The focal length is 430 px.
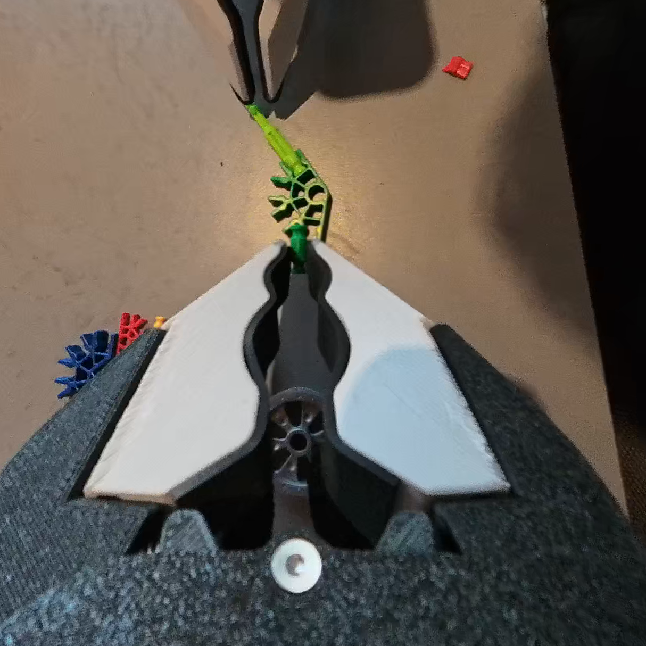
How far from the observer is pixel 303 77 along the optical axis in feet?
0.54

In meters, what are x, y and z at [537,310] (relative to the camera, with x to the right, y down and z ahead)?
(0.077, -0.005, 0.158)

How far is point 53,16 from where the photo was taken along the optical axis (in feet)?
0.58

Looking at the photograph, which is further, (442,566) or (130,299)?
(130,299)

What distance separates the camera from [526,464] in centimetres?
7.0

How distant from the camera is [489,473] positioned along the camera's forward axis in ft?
0.23

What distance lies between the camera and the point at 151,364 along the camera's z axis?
8.5 cm

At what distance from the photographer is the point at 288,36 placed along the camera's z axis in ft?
0.45

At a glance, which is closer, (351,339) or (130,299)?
(351,339)

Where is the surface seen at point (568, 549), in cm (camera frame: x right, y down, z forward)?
(3.2, 2.9, 6.1)

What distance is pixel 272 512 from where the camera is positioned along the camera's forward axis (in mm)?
170

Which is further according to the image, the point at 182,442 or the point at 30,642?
the point at 182,442

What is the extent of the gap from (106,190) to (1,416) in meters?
0.11

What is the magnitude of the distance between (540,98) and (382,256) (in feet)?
0.27

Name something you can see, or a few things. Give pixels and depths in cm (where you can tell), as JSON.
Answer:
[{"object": "green fan-shaped connector", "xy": [300, 198], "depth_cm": 16.2}, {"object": "lime rod", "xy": [275, 134], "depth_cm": 16.0}, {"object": "short dark green rod", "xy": [297, 239]}]

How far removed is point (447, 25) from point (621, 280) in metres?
0.15

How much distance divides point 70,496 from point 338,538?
12.5 centimetres

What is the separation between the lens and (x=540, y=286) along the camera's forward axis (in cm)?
15.7
